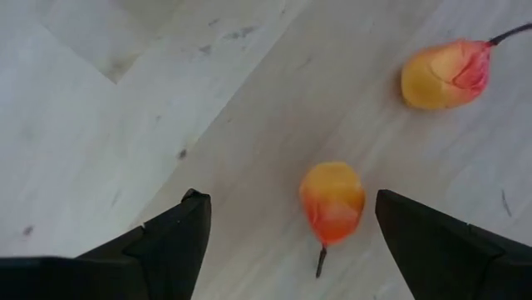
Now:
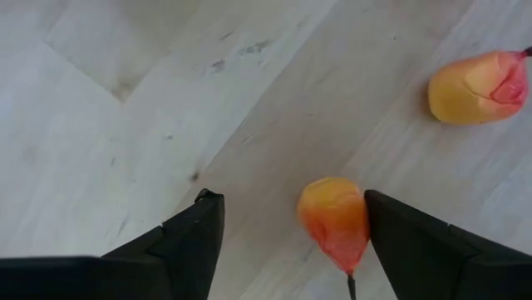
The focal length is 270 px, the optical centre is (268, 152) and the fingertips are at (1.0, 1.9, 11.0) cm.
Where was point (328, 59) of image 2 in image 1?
[309, 46]
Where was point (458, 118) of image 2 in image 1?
[427, 103]
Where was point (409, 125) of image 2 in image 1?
[383, 109]
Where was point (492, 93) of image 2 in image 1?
[454, 79]
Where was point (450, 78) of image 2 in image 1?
[419, 66]
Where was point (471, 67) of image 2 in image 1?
[437, 56]
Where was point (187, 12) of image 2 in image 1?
out of view
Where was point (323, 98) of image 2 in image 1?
[304, 83]
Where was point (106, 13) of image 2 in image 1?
out of view
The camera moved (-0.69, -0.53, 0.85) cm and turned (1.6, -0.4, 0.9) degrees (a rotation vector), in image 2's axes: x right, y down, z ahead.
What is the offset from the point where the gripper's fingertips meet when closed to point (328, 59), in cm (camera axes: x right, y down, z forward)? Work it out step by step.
In image 1: (309, 46)
Lens distortion: small
Without the rotation = (309, 46) rotated by (-1.6, 0.4, -0.9) degrees = (309, 54)
Parallax in x = 309 - 328 = -19 px
Pixels from centre = 309 - 268 = 41 px
Depth = (focal length · move right - pixels from centre · move ahead) / parallax = (270 · (-0.69) - 41 · 0.85) / (-19) = (-186.3 - 34.85) / (-19) = -221.15 / (-19) = 11.6 cm
Right of the camera = (x - centre x) · depth / focal length = (328 - 268) · 11.6 / 270 = 2.6 cm
Down from the camera = (y - centre y) · depth / focal length = (59 - 152) · 11.6 / 270 = -4.0 cm
Offset = (right, down, depth) - fingertips = (2.6, -4.0, 11.6) - (1.0, 1.9, 11.0) = (1.6, -5.9, 0.6) cm
If I closed now, would that point be between the fingertips? no
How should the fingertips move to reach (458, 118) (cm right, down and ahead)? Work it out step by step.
In image 1: (427, 103)
Lens distortion: small
Without the rotation = (427, 103) rotated by (-1.6, 0.4, -0.9) degrees = (428, 108)
Parallax in x = 428 - 458 = -30 px
Pixels from centre = 428 - 268 = 160 px
Depth = (focal length · move right - pixels from centre · move ahead) / parallax = (270 · (-0.69) - 160 · 0.85) / (-30) = (-186.3 - 136) / (-30) = -322.3 / (-30) = 10.7 cm
Right of the camera = (x - centre x) · depth / focal length = (458 - 268) · 10.7 / 270 = 7.5 cm
Down from the camera = (y - centre y) · depth / focal length = (118 - 152) · 10.7 / 270 = -1.3 cm
Offset = (right, down, depth) - fingertips = (7.5, -1.3, 10.7) - (1.0, 1.9, 11.0) = (6.5, -3.2, -0.3) cm
If I closed now, would that point be between the fingertips? no
